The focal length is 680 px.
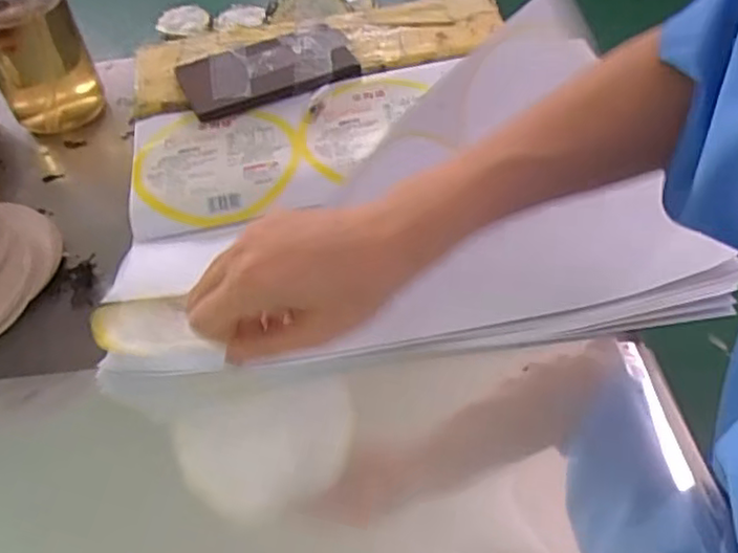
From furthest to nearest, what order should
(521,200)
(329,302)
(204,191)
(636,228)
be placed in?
(204,191) → (636,228) → (521,200) → (329,302)

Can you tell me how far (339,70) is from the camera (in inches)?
28.12

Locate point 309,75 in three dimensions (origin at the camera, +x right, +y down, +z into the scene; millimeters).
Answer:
(-62, -209, 707)

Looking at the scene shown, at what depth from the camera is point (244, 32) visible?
2.575 ft

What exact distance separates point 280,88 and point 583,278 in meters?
0.353

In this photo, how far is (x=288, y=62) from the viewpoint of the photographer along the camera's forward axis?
722mm

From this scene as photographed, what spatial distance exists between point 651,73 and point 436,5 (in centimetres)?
47.1

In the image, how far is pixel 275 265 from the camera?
1.118ft

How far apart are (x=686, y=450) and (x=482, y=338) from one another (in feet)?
0.520

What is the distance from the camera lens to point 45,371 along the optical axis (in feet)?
1.762

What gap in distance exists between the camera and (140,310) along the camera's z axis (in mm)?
449

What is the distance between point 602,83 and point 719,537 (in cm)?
29.1

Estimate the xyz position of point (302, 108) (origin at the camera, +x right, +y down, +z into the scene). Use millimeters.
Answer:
(-68, -171, 690)

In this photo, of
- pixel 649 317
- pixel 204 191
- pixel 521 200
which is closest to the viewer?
pixel 521 200

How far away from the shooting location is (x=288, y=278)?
13.46 inches

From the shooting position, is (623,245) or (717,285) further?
(623,245)

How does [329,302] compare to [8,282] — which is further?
[8,282]

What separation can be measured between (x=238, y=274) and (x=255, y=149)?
1.132 feet

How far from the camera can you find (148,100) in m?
0.717

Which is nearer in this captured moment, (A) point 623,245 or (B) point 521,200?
(B) point 521,200

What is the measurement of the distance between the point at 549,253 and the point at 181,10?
6.132ft

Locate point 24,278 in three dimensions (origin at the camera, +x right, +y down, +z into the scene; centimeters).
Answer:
(-26.4, 0.1, 52.2)

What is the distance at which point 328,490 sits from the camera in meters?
0.583
